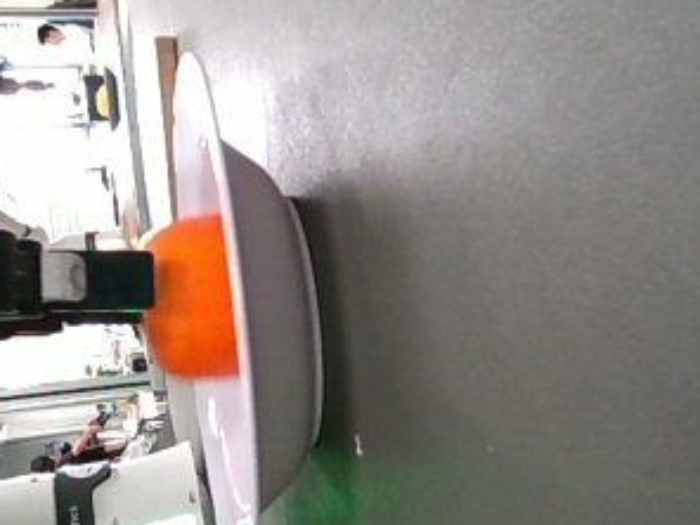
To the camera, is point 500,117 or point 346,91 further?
point 346,91

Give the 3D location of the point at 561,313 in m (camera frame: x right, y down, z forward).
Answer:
(0.036, 0.009, 0.156)

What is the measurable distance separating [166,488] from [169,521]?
3.5cm

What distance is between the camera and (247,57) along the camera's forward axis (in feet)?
1.460

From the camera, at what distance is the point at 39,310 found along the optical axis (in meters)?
0.356

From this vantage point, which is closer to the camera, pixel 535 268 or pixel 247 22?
pixel 535 268

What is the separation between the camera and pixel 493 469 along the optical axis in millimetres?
190

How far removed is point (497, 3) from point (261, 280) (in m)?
0.144

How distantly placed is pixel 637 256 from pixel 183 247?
0.767ft

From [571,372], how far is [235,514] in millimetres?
267

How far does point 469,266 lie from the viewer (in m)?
0.196

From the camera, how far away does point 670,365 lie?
126 mm

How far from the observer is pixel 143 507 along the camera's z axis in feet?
2.930

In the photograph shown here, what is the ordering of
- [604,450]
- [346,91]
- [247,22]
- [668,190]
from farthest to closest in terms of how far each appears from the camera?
[247,22] > [346,91] > [604,450] > [668,190]

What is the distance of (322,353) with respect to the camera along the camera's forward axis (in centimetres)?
33.6

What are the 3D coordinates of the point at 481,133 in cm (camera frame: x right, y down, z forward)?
(2.6, -2.5, 18.5)

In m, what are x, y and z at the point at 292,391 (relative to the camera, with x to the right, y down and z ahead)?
(-0.019, 0.044, 0.308)

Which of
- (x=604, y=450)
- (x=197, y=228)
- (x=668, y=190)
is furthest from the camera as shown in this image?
(x=197, y=228)

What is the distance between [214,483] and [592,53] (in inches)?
13.51

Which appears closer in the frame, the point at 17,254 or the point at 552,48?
the point at 552,48

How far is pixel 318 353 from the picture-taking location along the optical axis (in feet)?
1.075

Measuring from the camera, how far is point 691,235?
0.120 metres

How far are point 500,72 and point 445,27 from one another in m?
0.030
